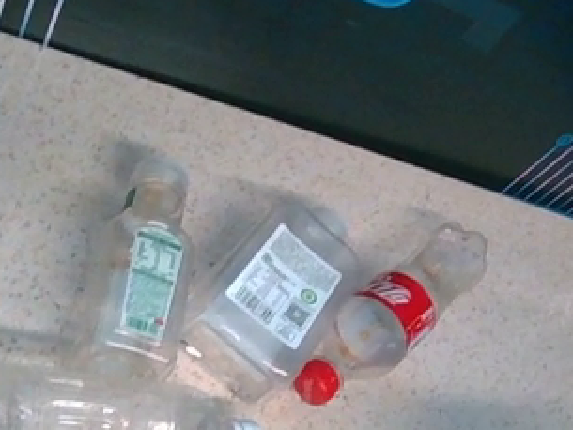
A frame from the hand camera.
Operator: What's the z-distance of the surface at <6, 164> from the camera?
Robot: Approximately 510 millimeters
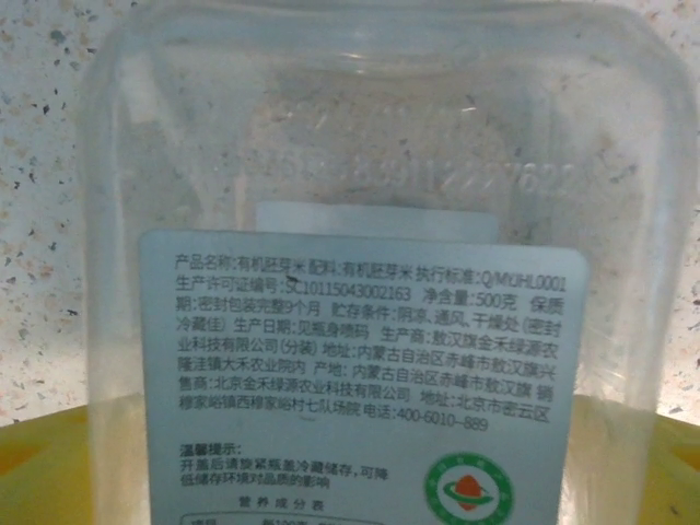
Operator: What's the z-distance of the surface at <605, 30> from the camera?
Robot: Approximately 95 millimeters
